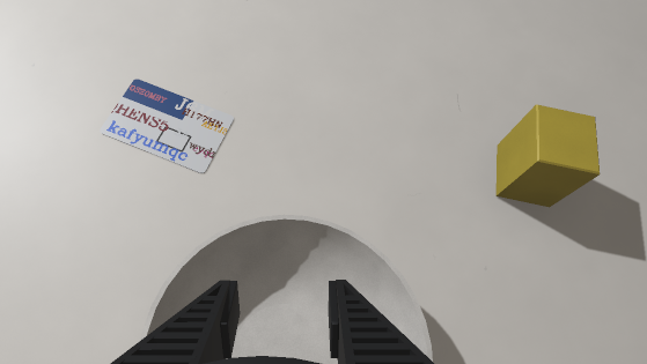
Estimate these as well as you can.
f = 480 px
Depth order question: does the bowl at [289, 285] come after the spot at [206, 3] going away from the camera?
no
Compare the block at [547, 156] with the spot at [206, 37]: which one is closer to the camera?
the block at [547, 156]
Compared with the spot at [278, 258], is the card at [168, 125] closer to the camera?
no
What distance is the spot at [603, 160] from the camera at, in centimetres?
roughly 39.8 centimetres
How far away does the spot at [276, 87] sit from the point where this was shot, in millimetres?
roughly 388 millimetres
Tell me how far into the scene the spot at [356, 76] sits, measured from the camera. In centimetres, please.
roughly 40.2 centimetres
